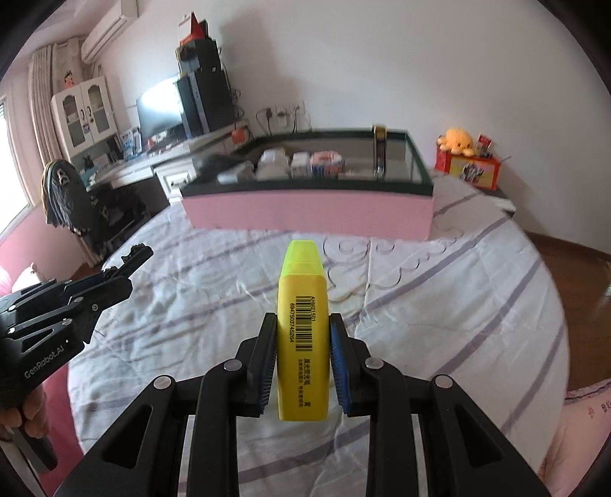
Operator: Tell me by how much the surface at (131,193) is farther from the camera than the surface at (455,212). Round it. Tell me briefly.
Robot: The surface at (131,193) is farther by 50 inches.
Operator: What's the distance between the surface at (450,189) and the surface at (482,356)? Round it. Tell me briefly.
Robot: It's about 9 inches.
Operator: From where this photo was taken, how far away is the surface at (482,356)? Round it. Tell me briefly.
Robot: About 4 inches.
